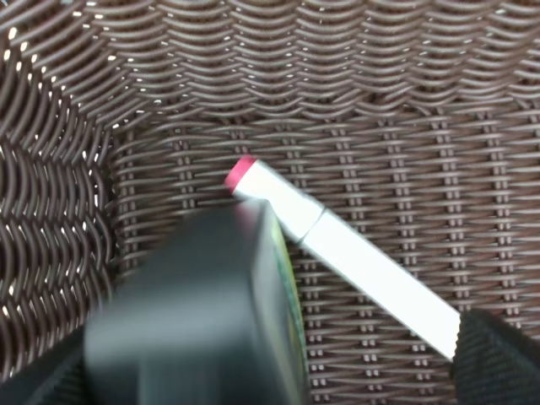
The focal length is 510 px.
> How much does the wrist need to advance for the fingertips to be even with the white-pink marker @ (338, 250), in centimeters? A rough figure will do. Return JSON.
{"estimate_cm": 7}
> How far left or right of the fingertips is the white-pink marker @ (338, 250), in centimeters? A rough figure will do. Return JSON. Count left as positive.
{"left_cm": -2}
